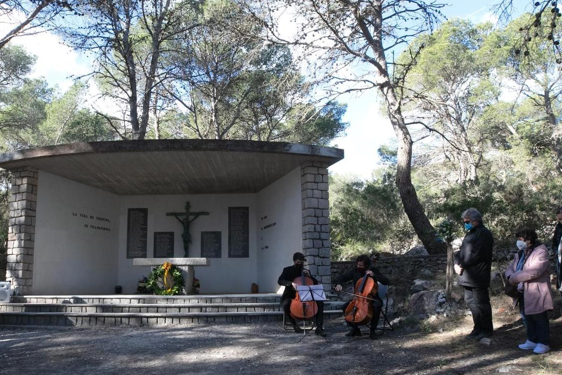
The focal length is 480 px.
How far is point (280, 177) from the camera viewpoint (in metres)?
10.6

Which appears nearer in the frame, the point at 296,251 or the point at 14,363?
the point at 14,363

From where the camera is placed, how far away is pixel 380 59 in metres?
11.9

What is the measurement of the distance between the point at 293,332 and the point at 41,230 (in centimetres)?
592

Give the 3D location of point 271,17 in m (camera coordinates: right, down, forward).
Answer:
(-0.28, -4.17, 12.42)

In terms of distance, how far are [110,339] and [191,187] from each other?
225 inches

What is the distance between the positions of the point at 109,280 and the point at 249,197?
161 inches

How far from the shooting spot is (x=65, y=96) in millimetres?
20625

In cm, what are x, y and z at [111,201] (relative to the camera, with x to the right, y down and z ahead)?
(-430, 37, 1191)

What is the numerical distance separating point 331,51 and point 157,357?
354 inches

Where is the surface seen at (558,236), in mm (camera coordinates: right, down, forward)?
(3142, 578, 5667)

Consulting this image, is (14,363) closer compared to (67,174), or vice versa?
(14,363)

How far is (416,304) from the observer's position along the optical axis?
7.51m

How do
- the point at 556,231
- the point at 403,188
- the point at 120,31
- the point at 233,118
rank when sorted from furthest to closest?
the point at 233,118
the point at 120,31
the point at 403,188
the point at 556,231

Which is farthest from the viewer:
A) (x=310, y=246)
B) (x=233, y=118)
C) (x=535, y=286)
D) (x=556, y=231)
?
(x=233, y=118)

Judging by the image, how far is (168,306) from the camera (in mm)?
8031

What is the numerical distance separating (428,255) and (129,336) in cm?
672

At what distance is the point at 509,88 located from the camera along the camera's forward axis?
21.0 m

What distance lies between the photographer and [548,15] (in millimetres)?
6066

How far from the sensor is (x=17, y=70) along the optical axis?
2001 centimetres

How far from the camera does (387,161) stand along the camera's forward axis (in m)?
23.5

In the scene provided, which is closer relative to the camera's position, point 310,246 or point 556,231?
point 556,231

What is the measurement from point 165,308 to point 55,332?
179 centimetres
